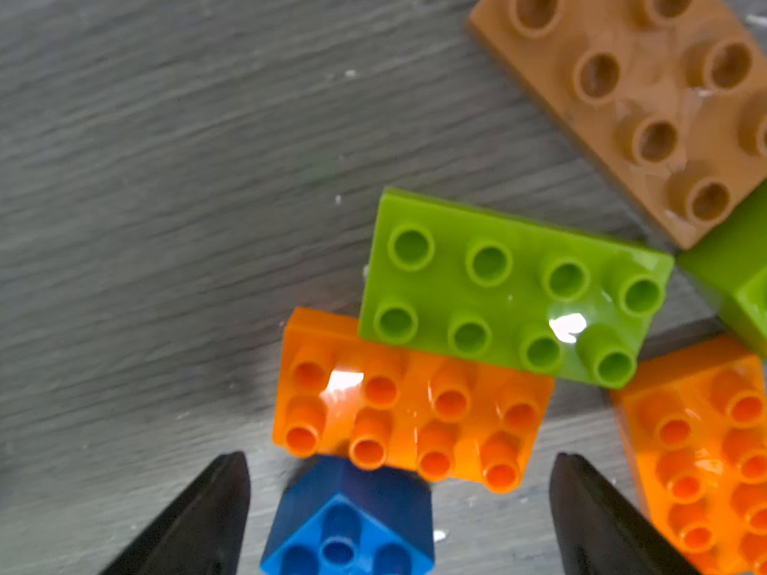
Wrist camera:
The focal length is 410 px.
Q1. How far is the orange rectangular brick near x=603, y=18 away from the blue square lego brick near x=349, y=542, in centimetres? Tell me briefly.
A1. Best guess: 11.3cm.

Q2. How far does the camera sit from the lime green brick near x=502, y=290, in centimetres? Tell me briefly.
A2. About 8.5cm from the camera.

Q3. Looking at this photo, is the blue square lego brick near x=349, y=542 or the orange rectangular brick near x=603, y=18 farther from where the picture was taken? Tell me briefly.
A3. That's the blue square lego brick.

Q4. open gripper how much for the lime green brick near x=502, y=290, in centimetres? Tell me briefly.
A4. About 2.9cm.

